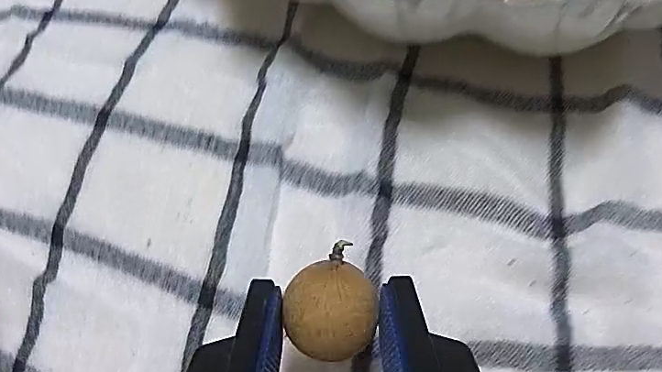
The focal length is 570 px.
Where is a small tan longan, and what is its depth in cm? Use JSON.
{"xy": [329, 309], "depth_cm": 11.2}
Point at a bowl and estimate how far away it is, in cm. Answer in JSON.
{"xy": [503, 20], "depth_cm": 16.2}
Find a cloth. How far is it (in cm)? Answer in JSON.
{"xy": [595, 176], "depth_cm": 18.4}
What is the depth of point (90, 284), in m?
0.171
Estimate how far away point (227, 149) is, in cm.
19.9
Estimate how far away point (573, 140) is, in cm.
19.3
